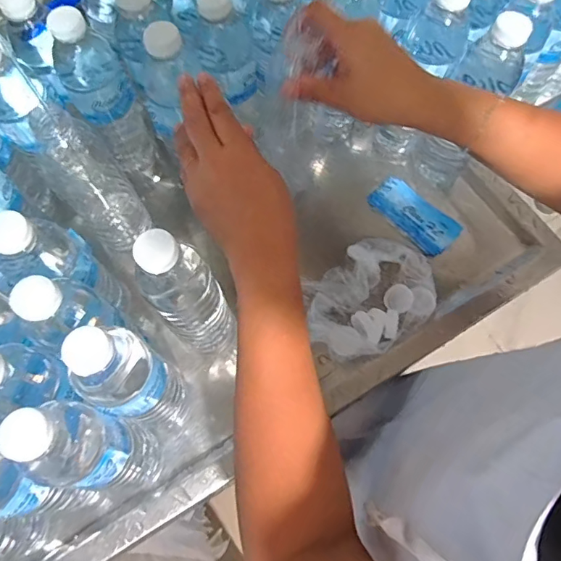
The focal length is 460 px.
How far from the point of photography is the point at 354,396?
48.1cm

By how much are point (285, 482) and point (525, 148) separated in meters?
0.31

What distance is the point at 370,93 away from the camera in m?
0.36

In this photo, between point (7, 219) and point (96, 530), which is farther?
point (96, 530)

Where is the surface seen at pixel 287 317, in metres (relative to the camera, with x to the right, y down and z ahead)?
(0.005, 0.027, 0.335)

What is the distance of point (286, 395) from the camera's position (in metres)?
0.32

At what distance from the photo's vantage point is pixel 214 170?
0.34m

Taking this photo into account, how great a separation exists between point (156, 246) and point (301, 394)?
144mm

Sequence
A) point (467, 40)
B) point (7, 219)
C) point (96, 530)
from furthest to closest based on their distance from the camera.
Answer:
point (467, 40) → point (96, 530) → point (7, 219)

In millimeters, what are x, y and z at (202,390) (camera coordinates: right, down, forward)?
(-84, 118, 497)

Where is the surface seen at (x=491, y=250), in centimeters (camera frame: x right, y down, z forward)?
(24.9, -3.5, 54.5)

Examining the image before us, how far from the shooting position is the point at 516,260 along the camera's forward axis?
20.97 inches

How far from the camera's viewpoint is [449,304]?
51.8cm

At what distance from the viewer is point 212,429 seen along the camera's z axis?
18.95 inches

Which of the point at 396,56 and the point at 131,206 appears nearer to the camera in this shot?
the point at 396,56

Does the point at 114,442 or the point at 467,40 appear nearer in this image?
the point at 114,442

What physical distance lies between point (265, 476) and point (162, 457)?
8.40 inches

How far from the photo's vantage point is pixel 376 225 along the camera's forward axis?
595 millimetres

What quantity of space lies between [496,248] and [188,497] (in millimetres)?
435

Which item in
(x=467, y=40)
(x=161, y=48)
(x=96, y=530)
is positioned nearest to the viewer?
(x=161, y=48)

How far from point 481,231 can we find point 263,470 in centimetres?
40.1

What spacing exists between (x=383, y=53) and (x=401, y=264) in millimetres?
241

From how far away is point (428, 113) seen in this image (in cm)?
36.8
